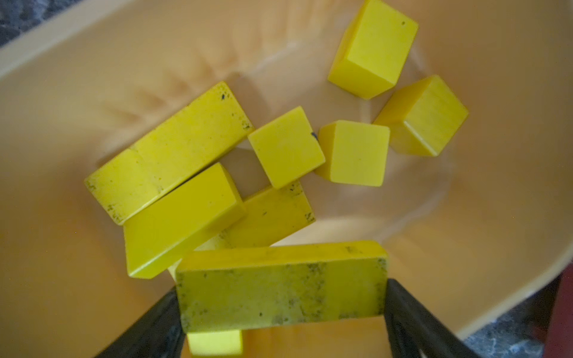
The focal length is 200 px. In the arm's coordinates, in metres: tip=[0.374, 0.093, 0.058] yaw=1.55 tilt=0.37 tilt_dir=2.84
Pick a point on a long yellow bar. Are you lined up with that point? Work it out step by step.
Long yellow bar: pixel (241, 288)
Where the gripper would land: (286, 291)
Gap right in the image ≈ -0.019 m
Gap up in the image ≈ 0.011 m
Image right, in the arm's axes = (cos(yaw), sin(yaw)) = (cos(1.55), sin(1.55)) = (0.021, 1.000)
Image up, in the arm's axes = (-sin(yaw), cos(yaw)) = (-1.000, 0.021)
Move = gap right × image right + gap up × image up = -0.019 × (0.021, 1.000) + 0.011 × (-1.000, 0.021) = (-0.011, -0.019) m
Goal = tip + move = (0.374, 0.093) + (-0.011, -0.019) = (0.363, 0.074) m
Length of the move = √((-0.011)² + (-0.019)²) = 0.022 m
Lined up (within 0.02 m)? 0.022 ≥ 0.02, so no
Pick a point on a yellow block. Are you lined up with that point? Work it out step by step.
Yellow block: pixel (188, 142)
Where the gripper would land: (286, 291)
Gap right in the image ≈ -0.052 m
Gap up in the image ≈ 0.066 m
Image right, in the arm's axes = (cos(yaw), sin(yaw)) = (cos(1.55), sin(1.55)) = (0.021, 1.000)
Image up, in the arm's axes = (-sin(yaw), cos(yaw)) = (-1.000, 0.021)
Move = gap right × image right + gap up × image up = -0.052 × (0.021, 1.000) + 0.066 × (-1.000, 0.021) = (-0.067, -0.051) m
Goal = tip + move = (0.374, 0.093) + (-0.067, -0.051) = (0.307, 0.042) m
Length of the move = √((-0.067)² + (-0.051)²) = 0.084 m
Lined up (within 0.02 m)? 0.084 ≥ 0.02, so no
